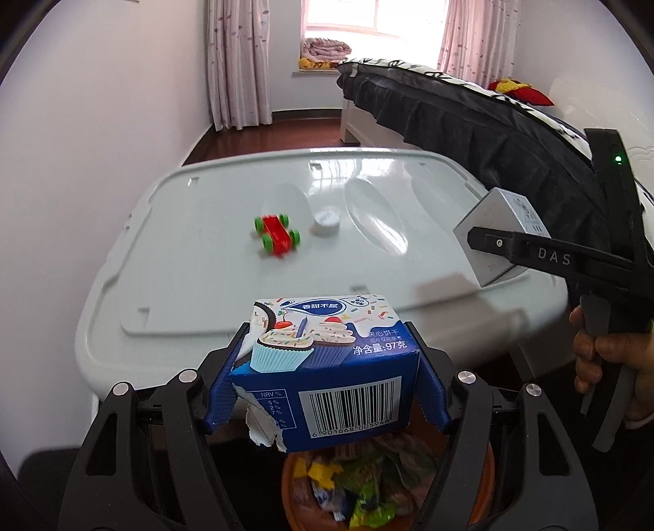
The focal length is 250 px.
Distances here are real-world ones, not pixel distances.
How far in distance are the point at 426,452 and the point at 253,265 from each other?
37.4 centimetres

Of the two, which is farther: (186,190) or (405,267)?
(186,190)

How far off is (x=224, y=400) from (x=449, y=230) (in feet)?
1.100

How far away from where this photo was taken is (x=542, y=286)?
25.0 cm

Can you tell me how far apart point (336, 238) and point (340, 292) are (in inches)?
3.14

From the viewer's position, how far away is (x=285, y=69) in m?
1.553

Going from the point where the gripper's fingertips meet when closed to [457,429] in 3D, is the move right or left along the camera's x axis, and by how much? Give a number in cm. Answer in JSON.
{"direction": "right", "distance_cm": 3.6}

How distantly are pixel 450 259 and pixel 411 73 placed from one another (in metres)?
0.707

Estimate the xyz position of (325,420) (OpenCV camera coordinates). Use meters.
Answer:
(-0.001, 0.060, 0.085)

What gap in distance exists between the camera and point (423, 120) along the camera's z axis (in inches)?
23.57

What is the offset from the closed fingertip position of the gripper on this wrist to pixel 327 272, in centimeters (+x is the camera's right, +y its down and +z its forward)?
(-0.2, -2.9, 13.0)

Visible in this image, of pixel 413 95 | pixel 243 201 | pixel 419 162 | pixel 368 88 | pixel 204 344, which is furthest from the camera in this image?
pixel 368 88

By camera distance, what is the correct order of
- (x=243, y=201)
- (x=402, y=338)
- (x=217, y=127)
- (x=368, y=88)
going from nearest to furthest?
1. (x=402, y=338)
2. (x=243, y=201)
3. (x=368, y=88)
4. (x=217, y=127)

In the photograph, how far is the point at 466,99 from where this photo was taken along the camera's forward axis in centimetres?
43.1

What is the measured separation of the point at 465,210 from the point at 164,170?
1139 millimetres

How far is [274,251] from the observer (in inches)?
10.87

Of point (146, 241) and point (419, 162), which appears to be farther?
point (419, 162)

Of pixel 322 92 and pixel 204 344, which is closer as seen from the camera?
pixel 204 344

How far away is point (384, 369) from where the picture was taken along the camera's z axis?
8.4 cm

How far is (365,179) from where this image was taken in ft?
1.339

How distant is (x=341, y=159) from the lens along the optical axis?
1.510 ft

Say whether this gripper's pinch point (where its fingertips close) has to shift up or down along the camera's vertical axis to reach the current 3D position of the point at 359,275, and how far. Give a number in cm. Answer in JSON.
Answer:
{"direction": "up", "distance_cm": 2.5}

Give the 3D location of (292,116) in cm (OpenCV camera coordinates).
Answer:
(-32.0, -129.4, 187.7)

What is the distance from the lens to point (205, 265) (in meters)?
0.260

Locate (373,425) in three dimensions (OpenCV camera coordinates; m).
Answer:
(0.019, 0.067, 0.089)

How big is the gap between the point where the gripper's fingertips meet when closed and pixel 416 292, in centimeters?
14.5

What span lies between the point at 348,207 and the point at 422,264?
0.135 meters
